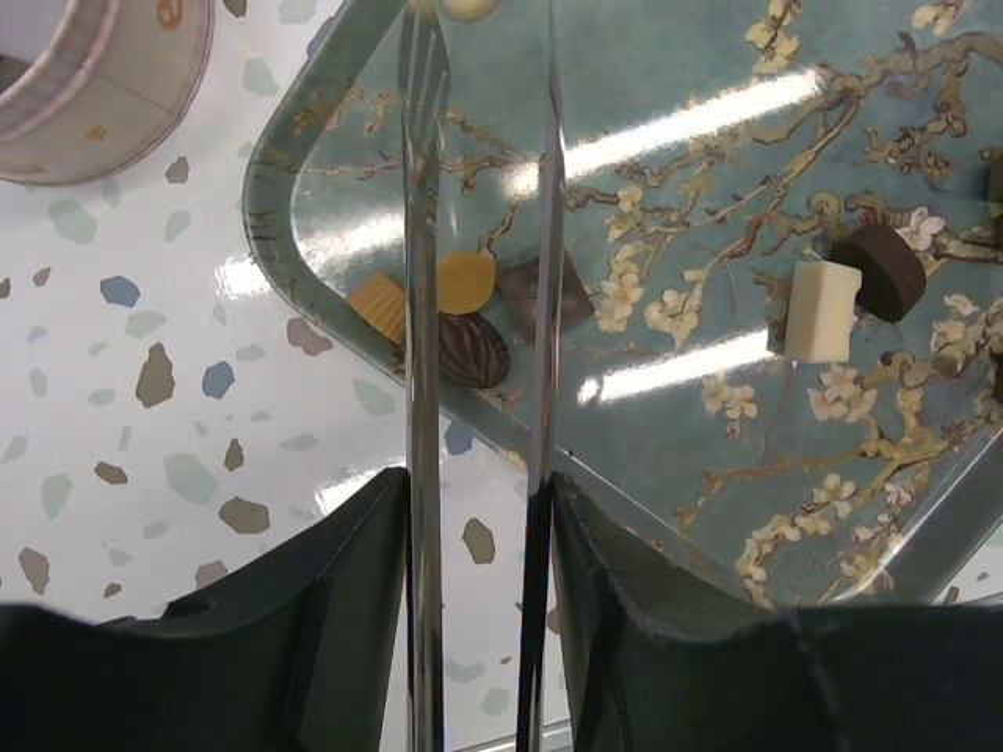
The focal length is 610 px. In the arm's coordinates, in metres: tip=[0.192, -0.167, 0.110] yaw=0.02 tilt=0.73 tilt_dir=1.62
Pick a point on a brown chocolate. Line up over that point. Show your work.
Brown chocolate: pixel (875, 249)
Spot straight below the gripper: (493, 420)
Gap right in the picture ≈ 0.131 m
Gap up in the picture ≈ 0.062 m
Picture right, in the arm's axes = (cos(yaw), sin(yaw)) = (cos(0.02), sin(0.02)) = (1.000, 0.020)
Picture up, in the arm's axes = (-sin(yaw), cos(yaw)) = (-0.020, 1.000)
Move = gap right * picture right + gap up * picture up = 0.131 * (1.000, 0.020) + 0.062 * (-0.020, 1.000) = (0.130, 0.065) m
Target = tip + move = (0.192, -0.167) + (0.130, 0.065) = (0.322, -0.102) m
Length of the move = sqrt(0.130^2 + 0.065^2) = 0.145 m
Lined up before the move (within 0.02 m)? 0.145 >= 0.02, so no
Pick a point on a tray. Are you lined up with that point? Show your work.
Tray: pixel (740, 132)
Spot straight below the gripper: (493, 420)
Gap right in the picture ≈ 0.090 m
Gap up in the picture ≈ 0.106 m
Picture right, in the arm's axes = (cos(yaw), sin(yaw)) = (cos(0.02), sin(0.02)) = (1.000, 0.020)
Picture up, in the arm's axes = (-sin(yaw), cos(yaw)) = (-0.020, 1.000)
Move = gap right * picture right + gap up * picture up = 0.090 * (1.000, 0.020) + 0.106 * (-0.020, 1.000) = (0.088, 0.108) m
Target = tip + move = (0.192, -0.167) + (0.088, 0.108) = (0.280, -0.059) m
Length of the move = sqrt(0.088^2 + 0.108^2) = 0.139 m
Lined up (within 0.02 m)? 0.139 >= 0.02, so no
